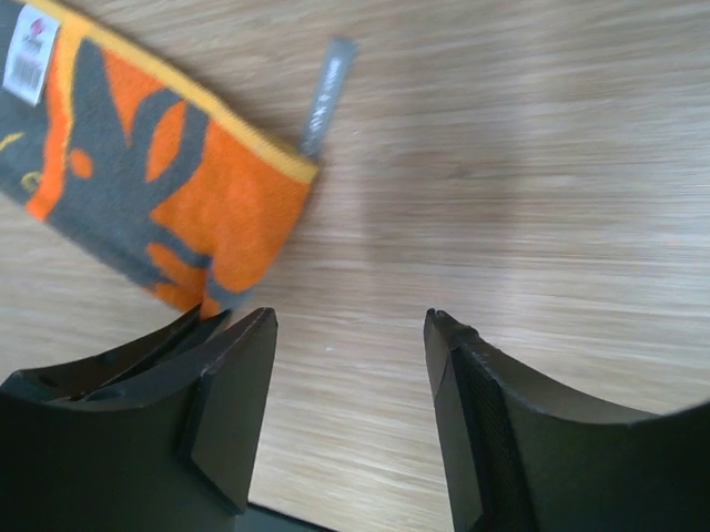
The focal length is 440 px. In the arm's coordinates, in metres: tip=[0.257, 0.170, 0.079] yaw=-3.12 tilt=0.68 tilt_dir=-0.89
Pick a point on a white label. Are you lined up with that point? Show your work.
White label: at (36, 30)
Where the gripper would land if lowered straight down: (416, 257)
Error right in the picture ≈ -0.222 m
Error up in the picture ≈ 0.107 m
Picture right, in the arm's axes = (cos(yaw), sin(yaw)) = (cos(-3.12), sin(-3.12)) = (-1.000, -0.022)
Picture up, in the arm's axes = (-sin(yaw), cos(yaw)) = (0.022, -1.000)
Move = error right · picture right + error up · picture up = -0.222 · (-1.000, -0.022) + 0.107 · (0.022, -1.000) = (0.224, -0.102) m
New position = tip + move = (0.257, 0.170) + (0.224, -0.102) = (0.481, 0.068) m
Length of the move = √(0.224² + (-0.102)²) = 0.246 m
Lined up (within 0.02 m)? 0.246 ≥ 0.02, so no
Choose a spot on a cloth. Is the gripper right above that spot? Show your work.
Cloth: at (127, 157)
Where the gripper would land if lowered straight down: (416, 257)
Error right in the picture ≈ -0.167 m
Error up in the picture ≈ 0.040 m
Picture right, in the arm's axes = (cos(yaw), sin(yaw)) = (cos(-3.12), sin(-3.12)) = (-1.000, -0.022)
Picture up, in the arm's axes = (-sin(yaw), cos(yaw)) = (0.022, -1.000)
Move = error right · picture right + error up · picture up = -0.167 · (-1.000, -0.022) + 0.040 · (0.022, -1.000) = (0.168, -0.036) m
New position = tip + move = (0.257, 0.170) + (0.168, -0.036) = (0.425, 0.134) m
Length of the move = √(0.168² + (-0.036)²) = 0.172 m
Lined up (within 0.02 m)? 0.172 ≥ 0.02, so no
